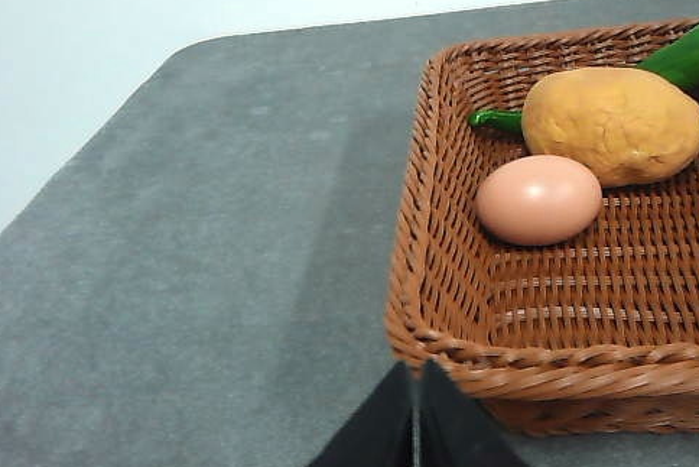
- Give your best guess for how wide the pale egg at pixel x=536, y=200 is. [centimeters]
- Approximately 6.0 centimeters.
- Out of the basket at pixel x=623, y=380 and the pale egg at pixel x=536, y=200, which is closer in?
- The basket.
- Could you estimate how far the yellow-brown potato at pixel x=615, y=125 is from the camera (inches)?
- Approximately 12.6 inches.
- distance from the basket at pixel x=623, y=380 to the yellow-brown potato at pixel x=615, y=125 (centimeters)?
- Approximately 16.6 centimeters.
